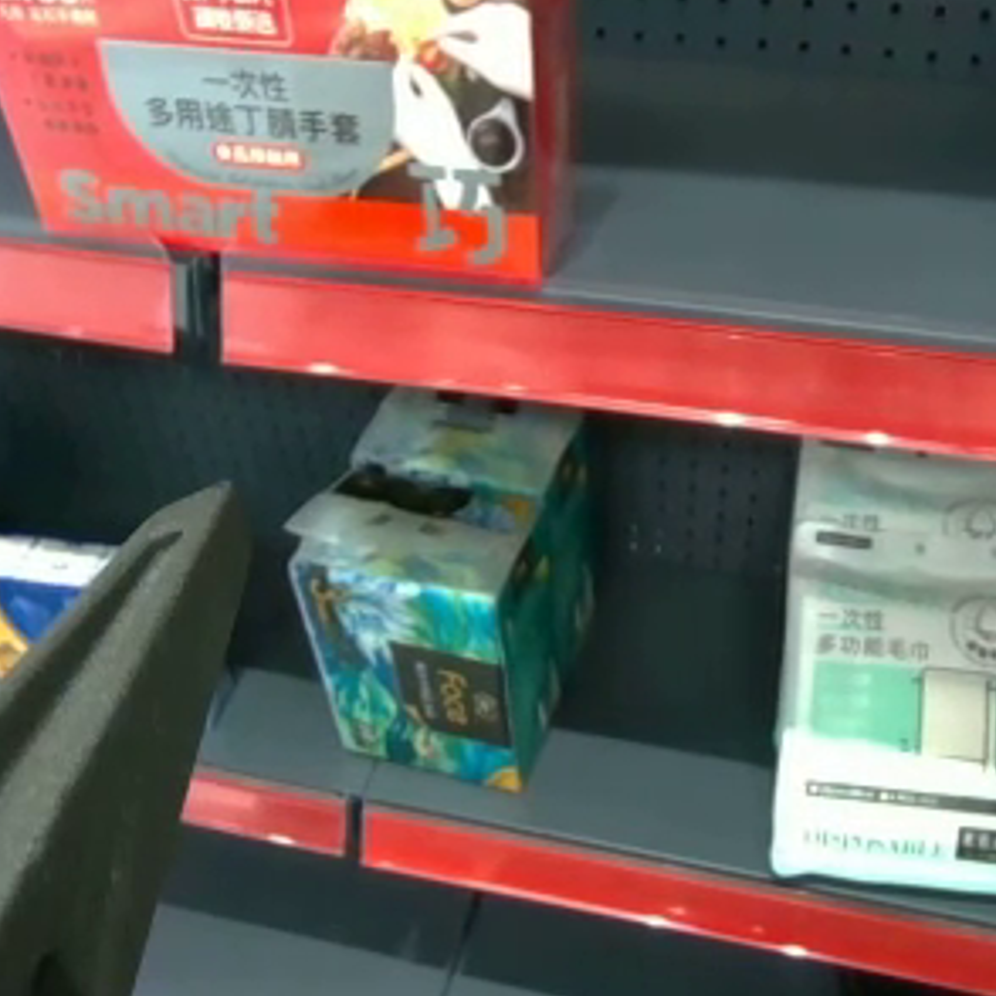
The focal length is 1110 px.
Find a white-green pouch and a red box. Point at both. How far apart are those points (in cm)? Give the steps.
White-green pouch: at (916, 709), depth ≈ 68.4 cm
Red box: at (282, 99), depth ≈ 42.3 cm
Offset in the image plane ≈ 41.4 cm
Depth offset = 68.4 - 42.3 = 26.1 cm
Distance = √(offset in the image plane² + depth offset²) = √(41.4² + 26.1²) = 48.9 cm
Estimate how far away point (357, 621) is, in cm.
64.2
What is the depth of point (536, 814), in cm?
70.4
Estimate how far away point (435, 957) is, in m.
0.966
